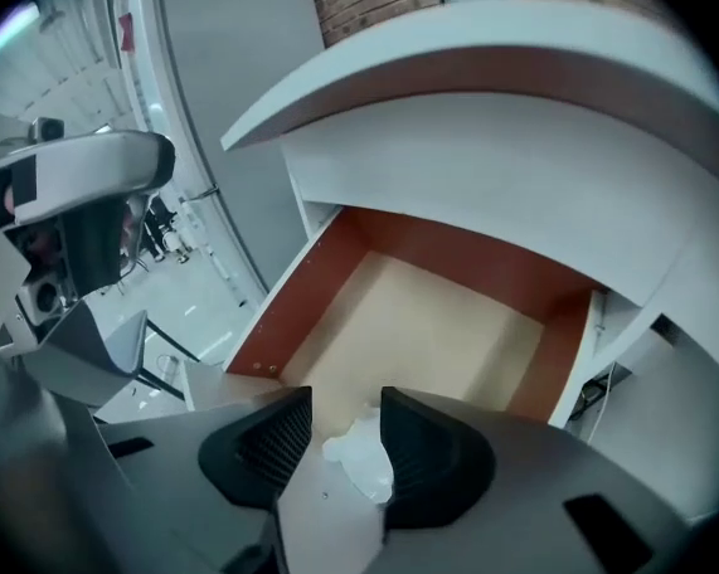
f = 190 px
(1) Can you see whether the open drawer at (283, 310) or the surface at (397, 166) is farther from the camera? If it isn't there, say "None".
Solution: the open drawer at (283, 310)
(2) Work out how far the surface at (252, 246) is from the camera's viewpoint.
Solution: 502 millimeters
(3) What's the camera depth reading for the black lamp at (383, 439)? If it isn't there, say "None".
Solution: None
